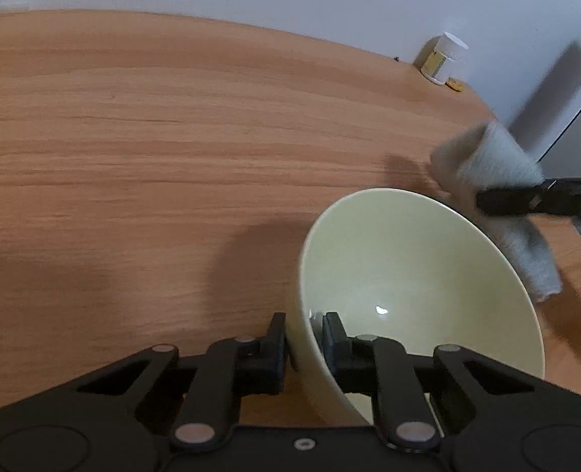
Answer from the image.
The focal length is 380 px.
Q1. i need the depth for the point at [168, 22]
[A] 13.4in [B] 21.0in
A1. A

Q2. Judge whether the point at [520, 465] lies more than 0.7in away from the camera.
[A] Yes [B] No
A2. A

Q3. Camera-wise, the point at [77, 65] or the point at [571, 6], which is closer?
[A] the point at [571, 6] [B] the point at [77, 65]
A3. B

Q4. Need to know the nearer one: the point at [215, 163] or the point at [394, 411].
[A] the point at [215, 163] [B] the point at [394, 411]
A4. B

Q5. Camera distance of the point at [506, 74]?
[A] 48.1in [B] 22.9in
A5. B

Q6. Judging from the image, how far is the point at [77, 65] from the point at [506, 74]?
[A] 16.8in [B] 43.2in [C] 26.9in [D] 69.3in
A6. C

